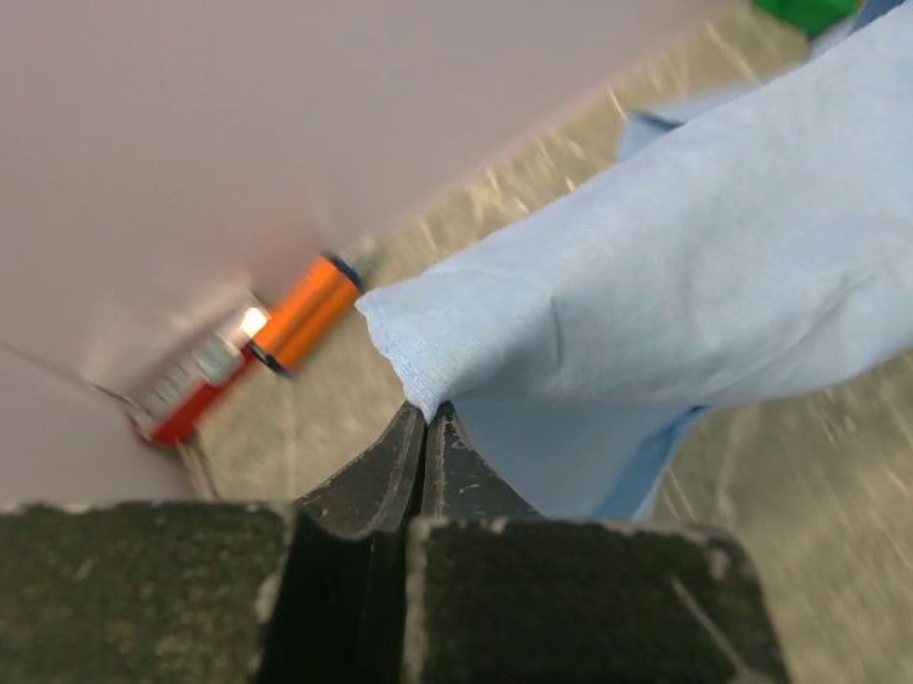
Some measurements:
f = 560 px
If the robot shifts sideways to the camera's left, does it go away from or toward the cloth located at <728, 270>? away from
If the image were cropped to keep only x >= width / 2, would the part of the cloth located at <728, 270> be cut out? no
